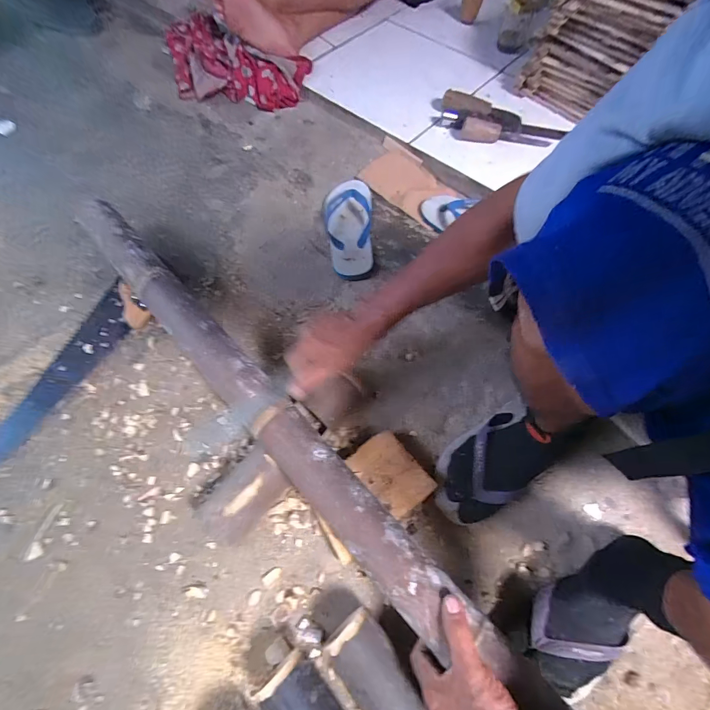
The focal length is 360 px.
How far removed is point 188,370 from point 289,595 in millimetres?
397

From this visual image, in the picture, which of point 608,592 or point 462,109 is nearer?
point 608,592

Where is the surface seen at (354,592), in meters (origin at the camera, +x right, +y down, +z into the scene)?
(-0.001, 0.328, 0.501)

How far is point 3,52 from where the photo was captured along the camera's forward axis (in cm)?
99.5

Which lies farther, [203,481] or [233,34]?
[233,34]

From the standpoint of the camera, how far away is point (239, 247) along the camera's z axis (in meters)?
0.77

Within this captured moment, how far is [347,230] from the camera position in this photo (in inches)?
30.12

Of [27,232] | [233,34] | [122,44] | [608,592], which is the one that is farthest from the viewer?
[122,44]

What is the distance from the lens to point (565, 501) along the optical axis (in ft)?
1.82

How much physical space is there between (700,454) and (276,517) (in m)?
0.50

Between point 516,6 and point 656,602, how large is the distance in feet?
4.00

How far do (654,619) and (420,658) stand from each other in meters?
0.26

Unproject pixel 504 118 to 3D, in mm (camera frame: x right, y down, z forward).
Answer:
(339, -539, 827)

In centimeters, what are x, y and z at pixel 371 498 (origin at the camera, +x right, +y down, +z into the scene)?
(2.2, 18.2, 46.3)

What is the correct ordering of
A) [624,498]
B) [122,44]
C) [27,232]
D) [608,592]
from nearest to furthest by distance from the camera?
[608,592] → [624,498] → [27,232] → [122,44]

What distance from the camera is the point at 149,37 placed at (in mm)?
1029

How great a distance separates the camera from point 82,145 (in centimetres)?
87.1

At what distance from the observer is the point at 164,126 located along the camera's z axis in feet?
2.95

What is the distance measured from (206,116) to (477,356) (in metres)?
0.88

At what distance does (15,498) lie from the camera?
550 mm

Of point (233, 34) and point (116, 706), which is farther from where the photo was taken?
point (233, 34)

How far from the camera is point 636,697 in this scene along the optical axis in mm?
455

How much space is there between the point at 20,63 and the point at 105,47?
0.22 metres
